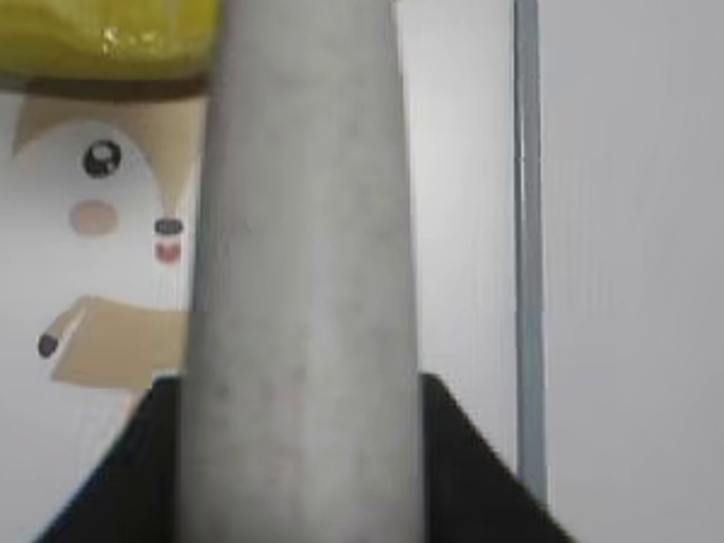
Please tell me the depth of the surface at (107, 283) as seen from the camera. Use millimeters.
Around 329mm.
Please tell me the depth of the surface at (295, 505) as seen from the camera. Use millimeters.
Around 83mm.
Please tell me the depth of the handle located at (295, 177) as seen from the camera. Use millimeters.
Around 88mm.
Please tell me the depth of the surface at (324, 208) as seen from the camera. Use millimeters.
Around 88mm.
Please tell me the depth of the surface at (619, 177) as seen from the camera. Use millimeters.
Around 355mm.
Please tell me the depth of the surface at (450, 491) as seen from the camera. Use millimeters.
Around 95mm.
